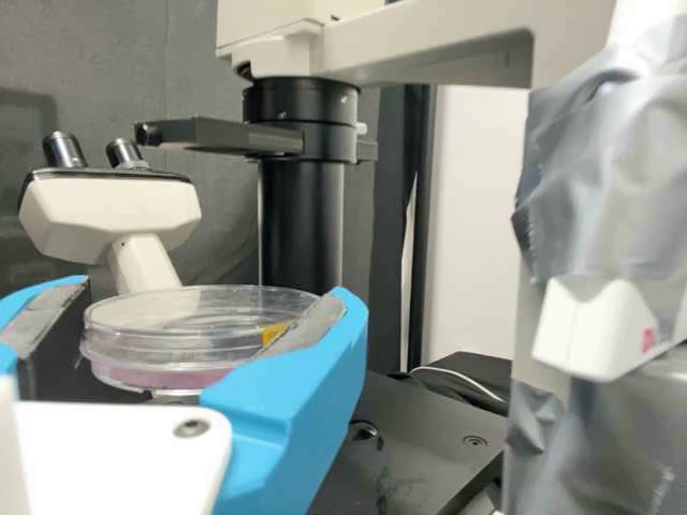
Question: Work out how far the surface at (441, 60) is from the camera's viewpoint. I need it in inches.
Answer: 7.0 inches from the camera.

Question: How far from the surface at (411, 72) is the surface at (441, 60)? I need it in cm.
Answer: About 1.6 centimeters apart.

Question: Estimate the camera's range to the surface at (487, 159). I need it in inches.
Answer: The depth is 36.4 inches.

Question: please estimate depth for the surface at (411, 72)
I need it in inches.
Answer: The camera is 7.5 inches from the surface at (411, 72).

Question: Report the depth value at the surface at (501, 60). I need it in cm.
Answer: That's 16.9 centimeters.

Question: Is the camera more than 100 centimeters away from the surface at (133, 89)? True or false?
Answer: false

